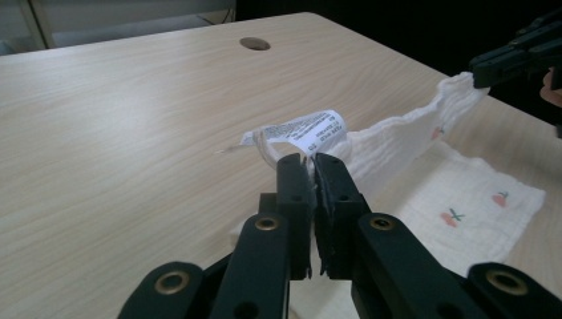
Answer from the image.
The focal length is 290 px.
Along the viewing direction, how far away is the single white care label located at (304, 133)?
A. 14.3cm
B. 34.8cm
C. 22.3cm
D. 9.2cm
A
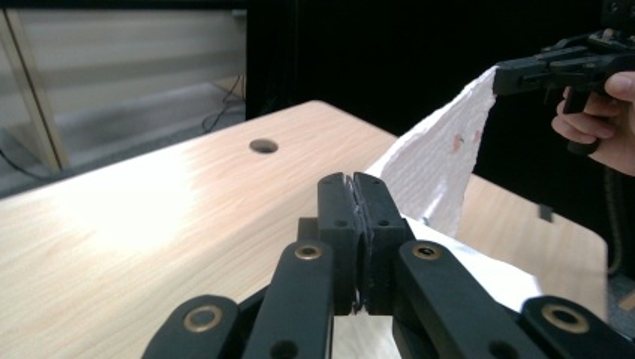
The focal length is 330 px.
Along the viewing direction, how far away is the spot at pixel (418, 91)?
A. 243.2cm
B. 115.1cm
B
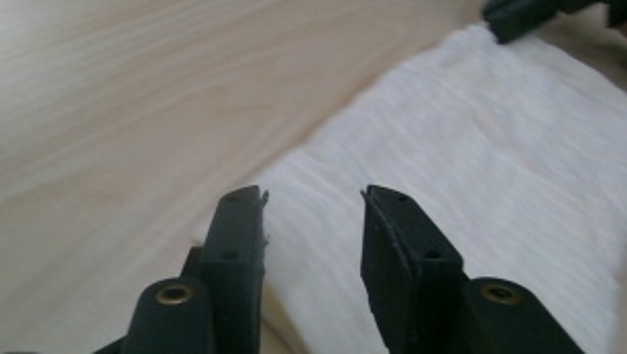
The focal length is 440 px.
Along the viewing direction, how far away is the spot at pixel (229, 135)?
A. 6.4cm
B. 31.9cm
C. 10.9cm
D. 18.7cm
D
